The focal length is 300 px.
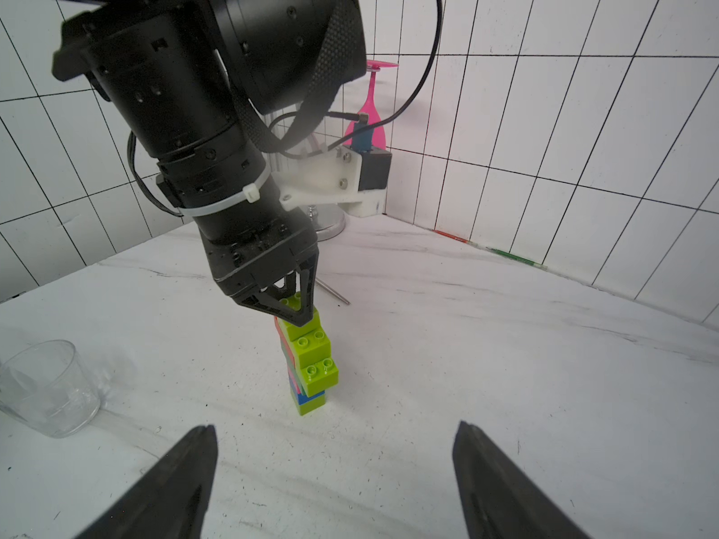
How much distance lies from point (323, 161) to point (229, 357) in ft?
0.95

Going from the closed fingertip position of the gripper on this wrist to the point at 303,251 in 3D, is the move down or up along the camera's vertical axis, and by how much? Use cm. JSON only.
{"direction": "up", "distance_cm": 6.1}

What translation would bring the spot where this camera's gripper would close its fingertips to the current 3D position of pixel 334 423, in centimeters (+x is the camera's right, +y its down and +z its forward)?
(-2.1, 10.7, 23.5)

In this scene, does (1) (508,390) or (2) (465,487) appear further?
(1) (508,390)

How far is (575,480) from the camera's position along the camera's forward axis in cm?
30.2

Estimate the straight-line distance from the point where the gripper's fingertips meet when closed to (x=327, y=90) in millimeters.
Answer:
137

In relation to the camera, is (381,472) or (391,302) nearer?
(381,472)

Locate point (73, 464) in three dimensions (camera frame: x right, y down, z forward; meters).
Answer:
(-0.290, 0.185, 0.281)

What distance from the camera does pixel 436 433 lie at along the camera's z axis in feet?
1.07

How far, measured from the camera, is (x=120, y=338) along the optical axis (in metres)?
0.40

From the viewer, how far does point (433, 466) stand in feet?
0.99

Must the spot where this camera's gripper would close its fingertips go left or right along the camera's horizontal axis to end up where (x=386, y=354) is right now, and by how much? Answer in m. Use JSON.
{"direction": "right", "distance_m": 0.041}

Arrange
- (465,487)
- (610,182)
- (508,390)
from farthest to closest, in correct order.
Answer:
(610,182) → (508,390) → (465,487)

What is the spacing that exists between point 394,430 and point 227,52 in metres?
0.33

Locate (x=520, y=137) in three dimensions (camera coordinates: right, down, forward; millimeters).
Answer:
(259, -202, 517)

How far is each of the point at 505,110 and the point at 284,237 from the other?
0.49 meters

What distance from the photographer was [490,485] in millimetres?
79

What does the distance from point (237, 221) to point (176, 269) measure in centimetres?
44.2

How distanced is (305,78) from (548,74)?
0.47 meters

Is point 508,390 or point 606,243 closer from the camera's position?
point 508,390

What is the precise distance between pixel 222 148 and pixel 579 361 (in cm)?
46.6

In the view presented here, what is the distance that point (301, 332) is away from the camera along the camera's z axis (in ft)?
0.90

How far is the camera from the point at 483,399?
361mm

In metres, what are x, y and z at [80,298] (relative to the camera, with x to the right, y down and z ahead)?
(-0.469, 0.045, 0.466)

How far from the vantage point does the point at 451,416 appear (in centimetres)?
34.4

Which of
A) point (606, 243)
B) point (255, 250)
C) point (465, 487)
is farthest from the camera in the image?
point (606, 243)

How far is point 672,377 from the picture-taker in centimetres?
39.6
